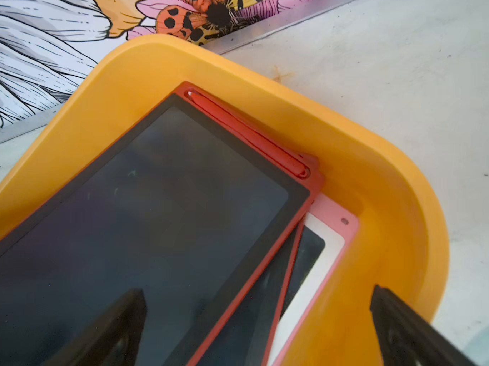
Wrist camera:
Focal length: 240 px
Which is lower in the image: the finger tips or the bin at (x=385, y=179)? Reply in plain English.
In the image, the finger tips appear lower than the bin at (x=385, y=179).
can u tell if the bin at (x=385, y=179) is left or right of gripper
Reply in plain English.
It's right for the bin at (x=385, y=179).
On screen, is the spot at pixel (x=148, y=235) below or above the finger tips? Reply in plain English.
In the 2D image, the spot at pixel (x=148, y=235) is above the finger tips.
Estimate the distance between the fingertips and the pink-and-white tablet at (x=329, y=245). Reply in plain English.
My estimate: 8.1 cm.
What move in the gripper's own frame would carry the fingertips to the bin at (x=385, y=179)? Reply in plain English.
Move the gripper 6.7 cm right, 2.2 cm up and 4.9 cm forward.
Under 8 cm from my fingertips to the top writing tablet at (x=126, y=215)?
nope
